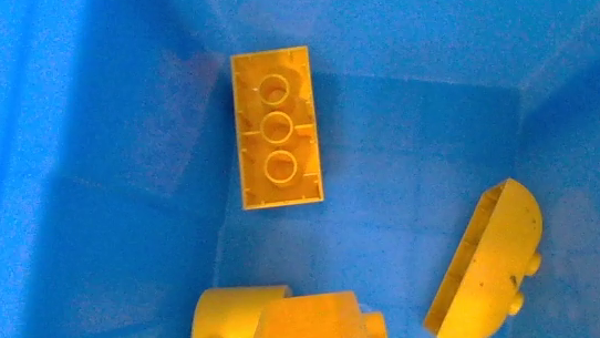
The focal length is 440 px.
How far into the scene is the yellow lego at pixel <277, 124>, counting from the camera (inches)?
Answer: 6.9
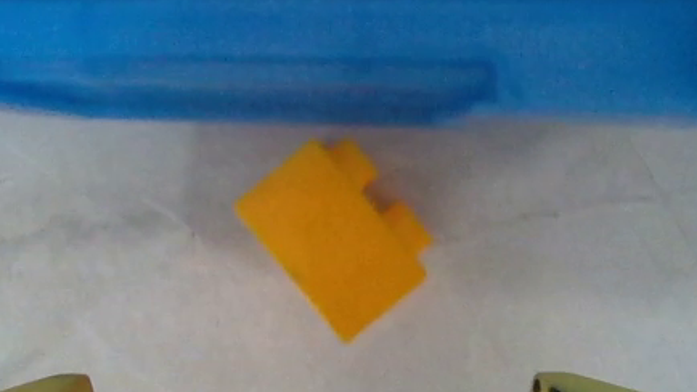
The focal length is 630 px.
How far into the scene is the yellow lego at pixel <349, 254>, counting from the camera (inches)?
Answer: 4.3
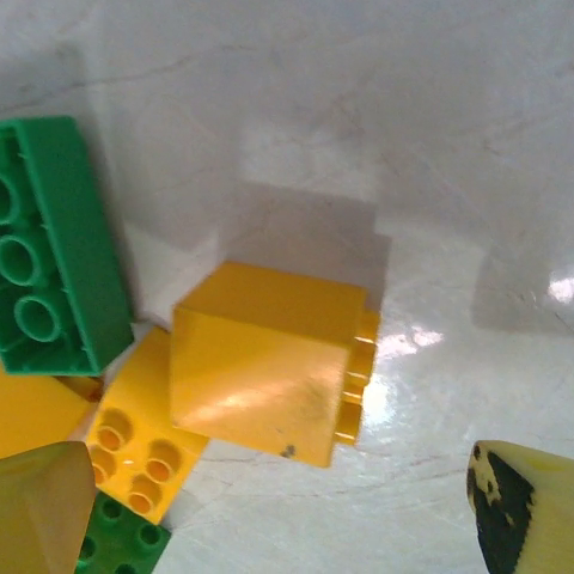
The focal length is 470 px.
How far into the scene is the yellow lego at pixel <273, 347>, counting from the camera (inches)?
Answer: 3.7
